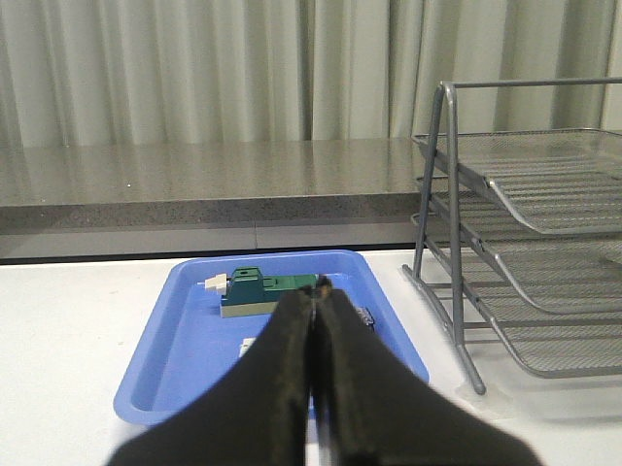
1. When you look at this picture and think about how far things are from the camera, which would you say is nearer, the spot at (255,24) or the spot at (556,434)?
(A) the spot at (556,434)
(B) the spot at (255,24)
(A)
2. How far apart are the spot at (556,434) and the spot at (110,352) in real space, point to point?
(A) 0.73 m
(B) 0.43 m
(B)
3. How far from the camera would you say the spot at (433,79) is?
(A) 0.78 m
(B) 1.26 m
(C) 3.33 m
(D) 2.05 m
(B)
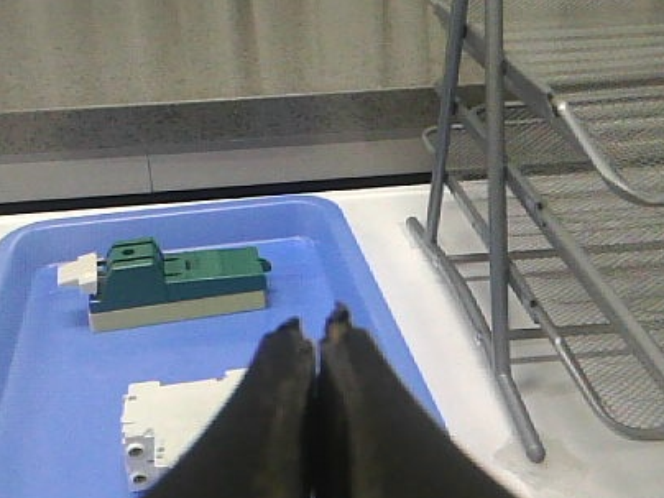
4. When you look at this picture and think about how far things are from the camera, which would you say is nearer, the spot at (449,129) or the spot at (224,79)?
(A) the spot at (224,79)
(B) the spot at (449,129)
(B)
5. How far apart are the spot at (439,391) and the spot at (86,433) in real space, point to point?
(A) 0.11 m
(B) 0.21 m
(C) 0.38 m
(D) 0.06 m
(B)
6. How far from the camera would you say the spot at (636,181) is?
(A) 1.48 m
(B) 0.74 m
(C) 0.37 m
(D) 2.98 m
(C)
